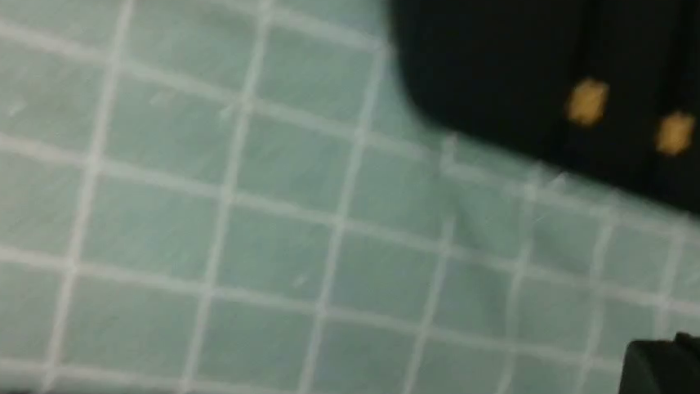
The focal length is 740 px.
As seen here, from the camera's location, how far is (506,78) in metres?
0.35

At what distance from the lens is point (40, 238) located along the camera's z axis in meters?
0.28

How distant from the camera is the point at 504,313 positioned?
1.212 feet

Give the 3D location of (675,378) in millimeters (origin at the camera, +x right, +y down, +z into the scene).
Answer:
(45, 25, 100)

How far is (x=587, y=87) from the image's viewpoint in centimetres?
36.2

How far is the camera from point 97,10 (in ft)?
0.92

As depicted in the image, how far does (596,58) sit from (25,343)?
285 millimetres

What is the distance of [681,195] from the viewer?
38.8cm

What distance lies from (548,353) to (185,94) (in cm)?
22.6

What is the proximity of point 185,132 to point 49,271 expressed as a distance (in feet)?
0.24

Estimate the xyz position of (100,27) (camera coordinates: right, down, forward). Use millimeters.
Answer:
(-92, -63, 281)

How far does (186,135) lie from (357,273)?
0.10 m

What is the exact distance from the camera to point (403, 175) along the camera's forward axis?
34.2cm

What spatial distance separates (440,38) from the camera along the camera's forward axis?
13.16 inches

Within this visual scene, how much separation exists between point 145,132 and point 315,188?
0.245ft

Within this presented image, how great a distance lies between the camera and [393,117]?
1.108 ft

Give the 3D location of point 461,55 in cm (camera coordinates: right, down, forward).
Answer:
(5.1, -6.5, 33.8)

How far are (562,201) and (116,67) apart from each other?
22.7cm
